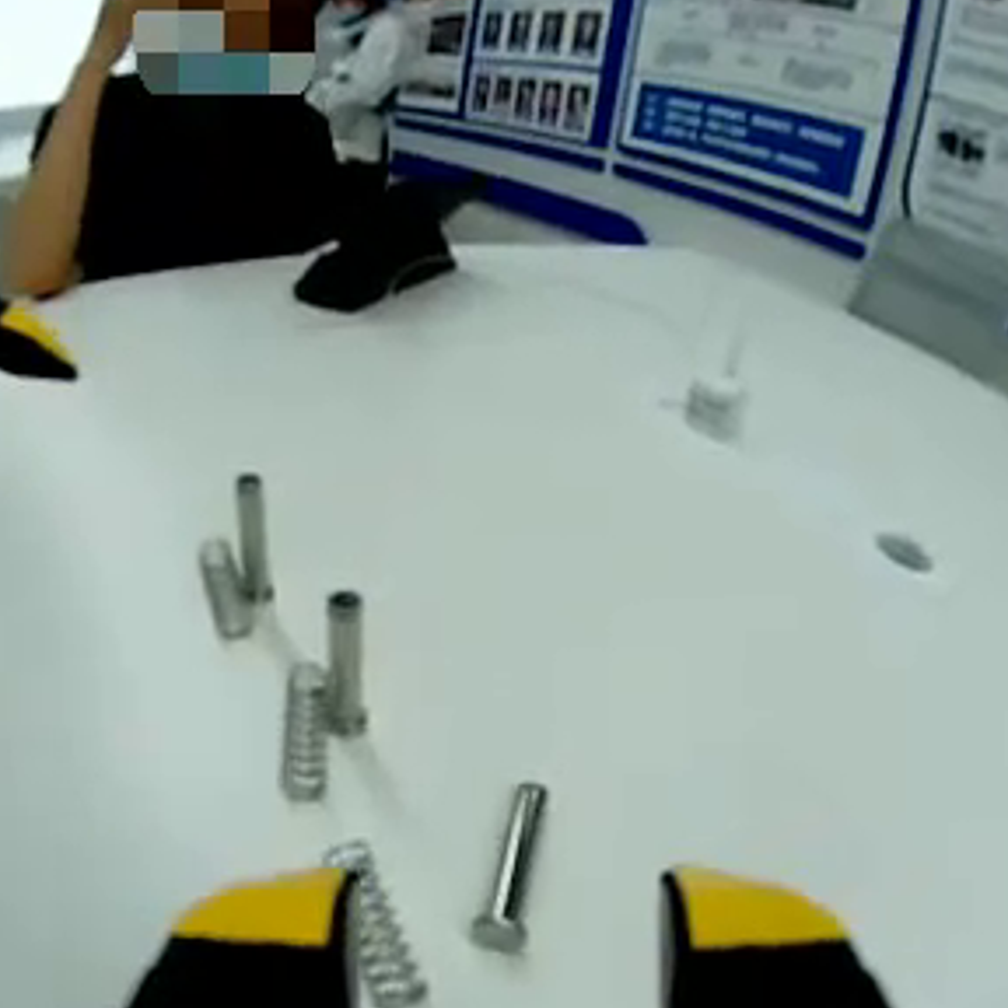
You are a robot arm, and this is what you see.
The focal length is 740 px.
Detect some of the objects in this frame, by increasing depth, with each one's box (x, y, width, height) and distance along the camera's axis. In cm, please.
metal pin: [469, 780, 81, 176]; 18.8 cm
metal pin: [326, 592, 42, 143]; 23.5 cm
metal spring: [280, 662, 49, 140]; 24.7 cm
metal pin: [234, 472, 39, 134]; 28.0 cm
metal pin: [200, 539, 56, 101]; 28.7 cm
white plastic object: [686, 374, 60, 67]; 49.5 cm

